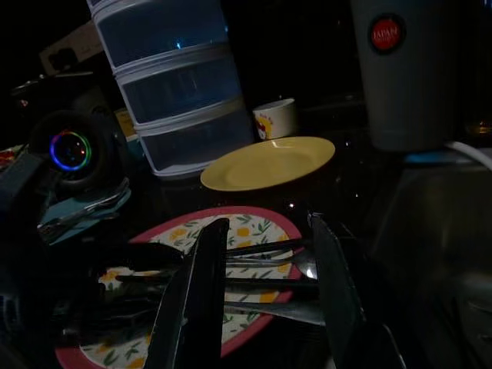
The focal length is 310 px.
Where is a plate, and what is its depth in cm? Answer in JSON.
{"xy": [265, 164], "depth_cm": 53.1}
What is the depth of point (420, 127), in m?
0.41
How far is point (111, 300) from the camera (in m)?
0.26
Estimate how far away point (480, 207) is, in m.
0.39
